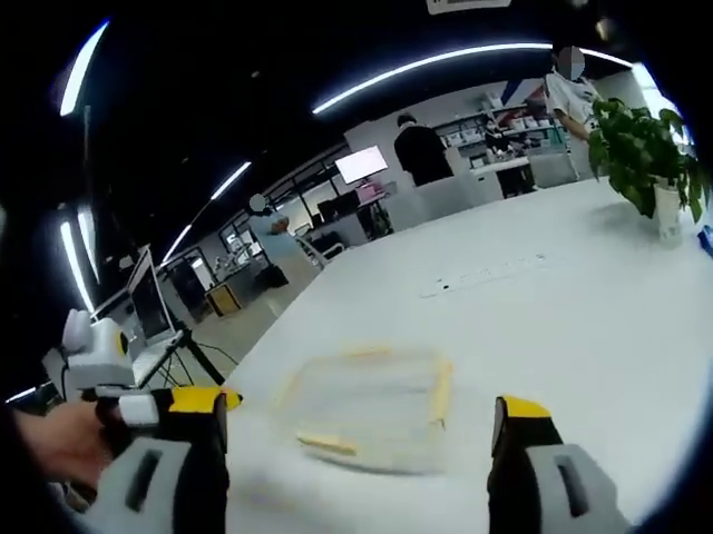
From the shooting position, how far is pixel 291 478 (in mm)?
192

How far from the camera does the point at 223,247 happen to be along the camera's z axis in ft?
17.782

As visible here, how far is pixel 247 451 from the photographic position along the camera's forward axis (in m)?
0.251

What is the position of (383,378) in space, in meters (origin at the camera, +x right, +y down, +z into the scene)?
(0.035, 0.127, 0.298)

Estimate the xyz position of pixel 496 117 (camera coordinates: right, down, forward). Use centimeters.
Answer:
(281.1, -342.7, 321.9)

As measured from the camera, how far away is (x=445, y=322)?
34.4 cm

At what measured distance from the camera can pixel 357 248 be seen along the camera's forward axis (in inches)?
43.41

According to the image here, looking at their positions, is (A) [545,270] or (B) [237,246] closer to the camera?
(A) [545,270]

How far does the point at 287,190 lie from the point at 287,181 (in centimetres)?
22.7

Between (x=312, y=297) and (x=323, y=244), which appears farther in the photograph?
(x=323, y=244)

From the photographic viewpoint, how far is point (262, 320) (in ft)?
10.684

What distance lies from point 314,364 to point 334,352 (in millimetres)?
43

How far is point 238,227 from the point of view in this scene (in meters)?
5.221

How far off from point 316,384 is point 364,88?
394.3 cm

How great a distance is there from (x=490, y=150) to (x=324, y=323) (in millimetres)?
4065

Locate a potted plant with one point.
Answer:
[641,145]

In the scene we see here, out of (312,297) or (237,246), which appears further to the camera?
(237,246)

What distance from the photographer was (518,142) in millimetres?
3234
